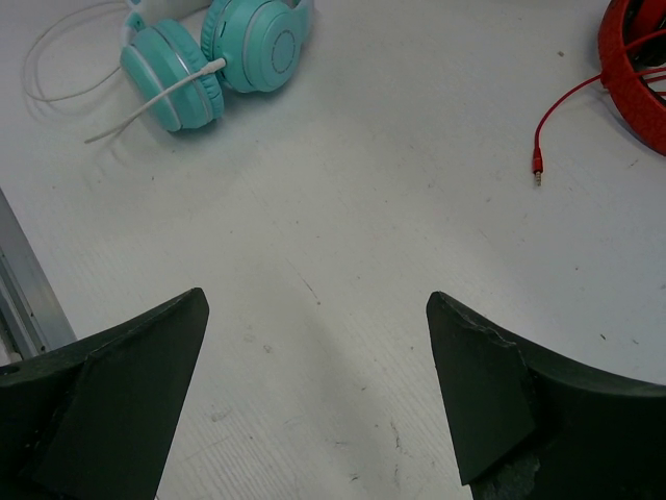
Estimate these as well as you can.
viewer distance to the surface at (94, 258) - 12 inches.
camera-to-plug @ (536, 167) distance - 13 inches.
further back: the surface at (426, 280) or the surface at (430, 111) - The surface at (430, 111).
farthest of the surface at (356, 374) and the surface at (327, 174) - The surface at (327, 174).
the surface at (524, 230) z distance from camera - 12 inches.
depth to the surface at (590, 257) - 12 inches.
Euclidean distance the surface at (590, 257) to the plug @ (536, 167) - 3 inches.
